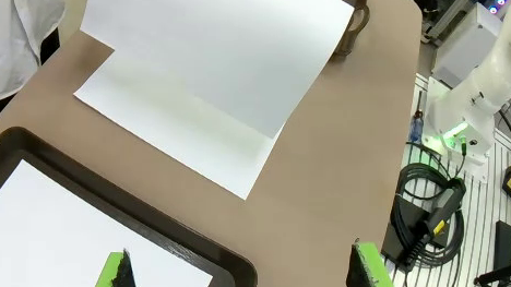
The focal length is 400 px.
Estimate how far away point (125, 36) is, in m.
0.51
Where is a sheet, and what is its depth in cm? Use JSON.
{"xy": [149, 103], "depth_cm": 58.5}
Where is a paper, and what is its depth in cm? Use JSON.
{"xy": [248, 40], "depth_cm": 45.0}
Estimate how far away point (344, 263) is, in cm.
53.6
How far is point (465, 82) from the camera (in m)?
0.81
